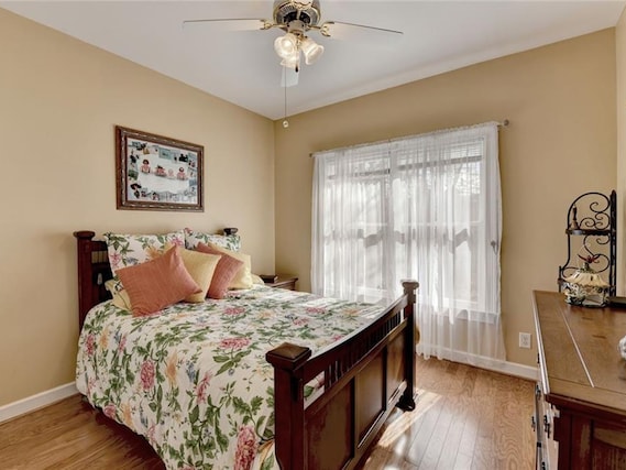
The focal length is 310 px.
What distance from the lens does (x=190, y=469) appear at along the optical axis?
4.34 ft

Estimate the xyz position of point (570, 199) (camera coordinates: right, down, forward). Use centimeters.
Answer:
(195, -27, 244)

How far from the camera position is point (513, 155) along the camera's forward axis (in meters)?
2.64

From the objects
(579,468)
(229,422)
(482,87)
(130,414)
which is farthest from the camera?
(482,87)

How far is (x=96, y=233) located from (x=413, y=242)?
9.10 ft

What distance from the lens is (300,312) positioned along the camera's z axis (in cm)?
212

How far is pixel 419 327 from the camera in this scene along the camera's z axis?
3.04m

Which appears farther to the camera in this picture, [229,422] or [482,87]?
[482,87]

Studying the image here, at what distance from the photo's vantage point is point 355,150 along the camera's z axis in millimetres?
3357

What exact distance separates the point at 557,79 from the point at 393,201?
1.53 metres

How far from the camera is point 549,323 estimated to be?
4.15 feet

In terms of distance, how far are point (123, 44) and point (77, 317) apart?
219 centimetres

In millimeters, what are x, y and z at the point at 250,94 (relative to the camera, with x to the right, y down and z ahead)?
(-692, -1539, 3354)

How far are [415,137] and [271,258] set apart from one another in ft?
7.51

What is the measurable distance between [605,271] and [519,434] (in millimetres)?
1303

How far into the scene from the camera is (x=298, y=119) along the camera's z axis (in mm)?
3907

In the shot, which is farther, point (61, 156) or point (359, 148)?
point (359, 148)

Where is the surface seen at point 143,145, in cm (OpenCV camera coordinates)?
(-152, -80, 271)

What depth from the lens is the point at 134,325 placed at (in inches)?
72.7

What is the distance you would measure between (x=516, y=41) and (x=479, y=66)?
1.01 ft

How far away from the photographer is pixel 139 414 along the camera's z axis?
1643 millimetres

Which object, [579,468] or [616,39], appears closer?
[579,468]

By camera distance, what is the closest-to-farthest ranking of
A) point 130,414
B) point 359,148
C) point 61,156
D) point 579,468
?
point 579,468 < point 130,414 < point 61,156 < point 359,148
